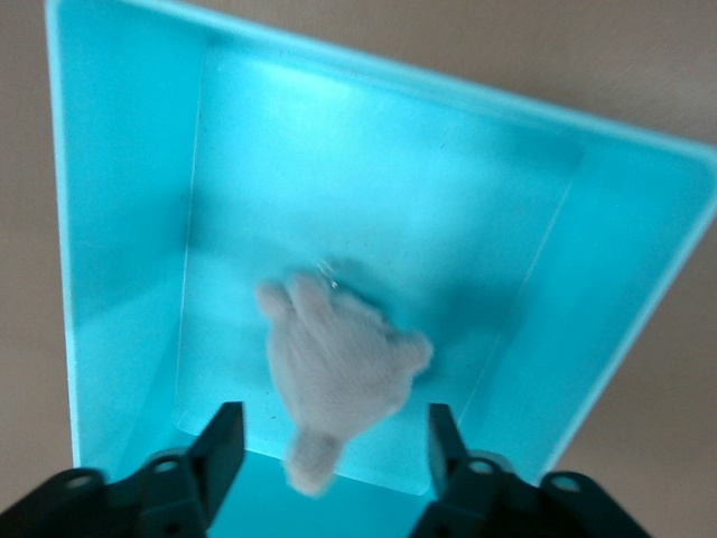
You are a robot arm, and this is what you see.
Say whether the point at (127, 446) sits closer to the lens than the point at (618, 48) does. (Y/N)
N
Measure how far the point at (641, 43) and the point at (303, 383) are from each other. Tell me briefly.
25.0 cm or so.
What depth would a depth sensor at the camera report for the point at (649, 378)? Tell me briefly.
Roughly 29.6 cm from the viewpoint.
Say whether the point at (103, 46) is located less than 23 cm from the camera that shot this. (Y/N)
Y
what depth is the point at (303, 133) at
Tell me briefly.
Roughly 24.9 cm.
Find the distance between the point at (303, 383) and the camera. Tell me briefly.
About 24.5 cm from the camera.
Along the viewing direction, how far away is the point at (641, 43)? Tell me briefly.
About 21.5 cm.
